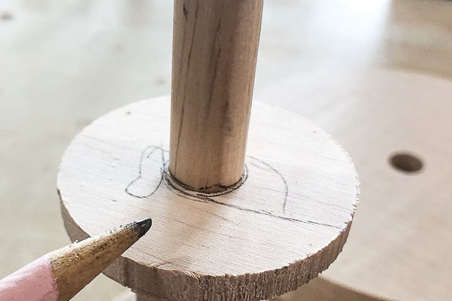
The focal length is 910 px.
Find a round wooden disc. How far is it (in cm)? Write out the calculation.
Pixel: (205, 224)
Edge pixels: (61, 191), (350, 222)
Apparent size = √((350 − 61)² + (222 − 191)²) = 291 px
Actual size ≈ 4.8 cm
Distance from the camera = focal length × actual size ÷ apparent size = 910 × 4.8 ÷ 291 = 15.0 cm
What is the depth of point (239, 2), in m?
0.13
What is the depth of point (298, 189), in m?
0.15
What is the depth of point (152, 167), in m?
0.16
